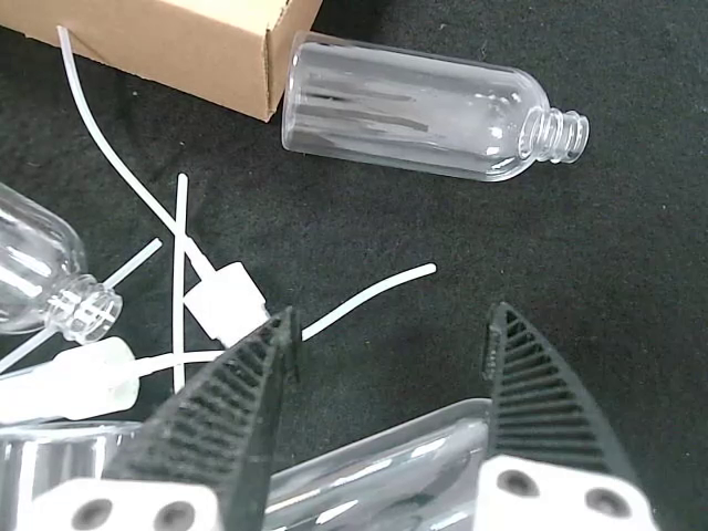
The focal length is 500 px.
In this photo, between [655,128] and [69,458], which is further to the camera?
[655,128]

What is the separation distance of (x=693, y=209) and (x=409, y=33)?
14.6 cm

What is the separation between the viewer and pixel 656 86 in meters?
0.23

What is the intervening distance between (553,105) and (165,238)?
175 millimetres

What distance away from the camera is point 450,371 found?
0.614ft

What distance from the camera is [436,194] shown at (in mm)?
206

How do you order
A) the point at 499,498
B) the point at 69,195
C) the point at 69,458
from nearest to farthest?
the point at 499,498
the point at 69,458
the point at 69,195

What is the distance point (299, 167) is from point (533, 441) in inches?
5.63

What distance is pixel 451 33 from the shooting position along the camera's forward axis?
22.9cm

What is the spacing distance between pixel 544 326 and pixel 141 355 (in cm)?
15.1

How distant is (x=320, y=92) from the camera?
0.548ft

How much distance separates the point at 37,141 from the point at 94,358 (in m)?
0.10

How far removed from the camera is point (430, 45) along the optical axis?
0.23 meters

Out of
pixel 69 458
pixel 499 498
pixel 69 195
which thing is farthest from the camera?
pixel 69 195

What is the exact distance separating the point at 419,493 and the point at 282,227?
106 mm

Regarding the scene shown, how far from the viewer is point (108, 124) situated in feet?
0.65

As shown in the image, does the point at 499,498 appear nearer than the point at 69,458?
Yes

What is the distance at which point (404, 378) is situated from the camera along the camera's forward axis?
0.606ft

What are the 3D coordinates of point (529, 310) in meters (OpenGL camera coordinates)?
(0.071, -0.020, -0.197)

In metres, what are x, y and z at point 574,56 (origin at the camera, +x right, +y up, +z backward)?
(0.105, 0.093, -0.233)

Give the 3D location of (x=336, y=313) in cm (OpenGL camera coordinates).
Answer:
(-0.4, -2.1, -18.7)

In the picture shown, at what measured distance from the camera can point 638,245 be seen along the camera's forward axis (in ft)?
0.69
